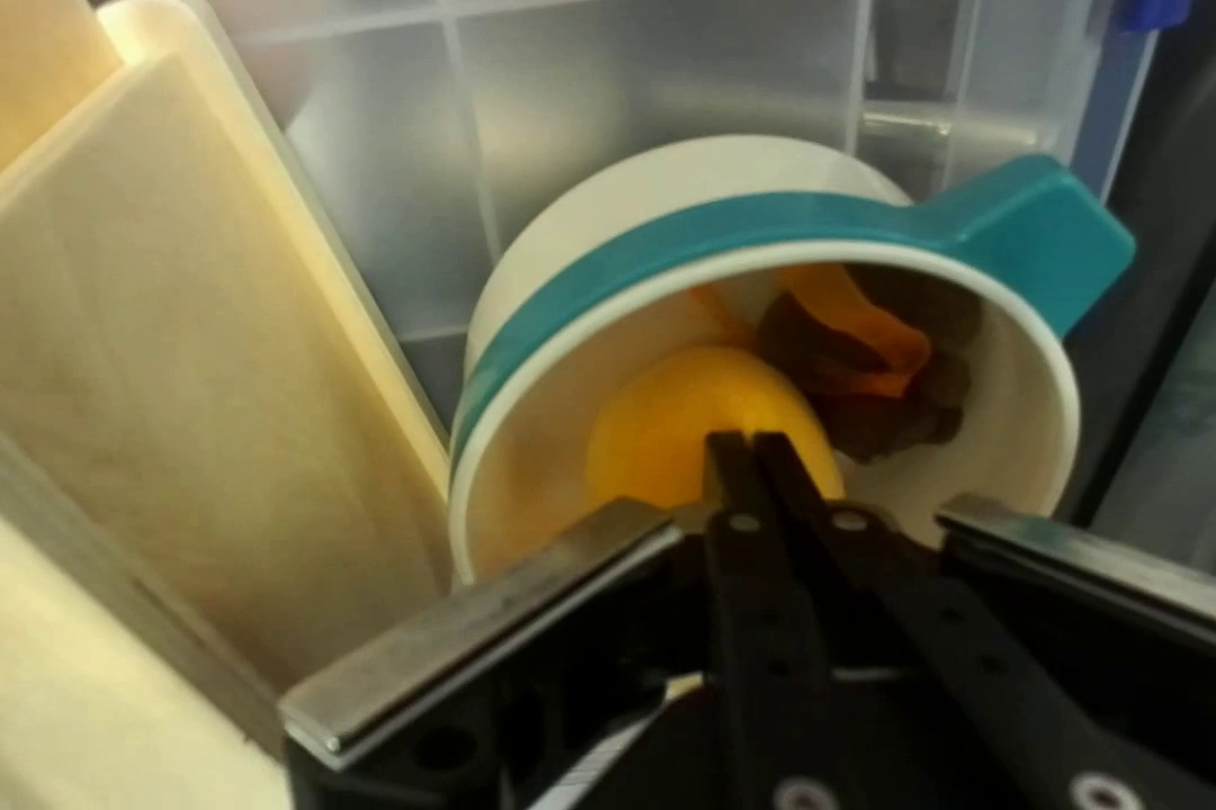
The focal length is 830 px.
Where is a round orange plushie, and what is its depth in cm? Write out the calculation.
Location: (656, 417)
Opposite edges: (590, 433), (817, 418)
Apparent size = sqrt((817 - 590)**2 + (433 - 418)**2) = 227 px
True size ~ 5.1 cm
Distance = focal length * true size / apparent size = 830 * 5.1 / 227 = 18.6 cm
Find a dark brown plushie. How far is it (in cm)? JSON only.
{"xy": [877, 422], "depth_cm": 19.2}
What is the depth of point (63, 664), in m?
0.09
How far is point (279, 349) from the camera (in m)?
0.15
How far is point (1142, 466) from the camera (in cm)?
31.1
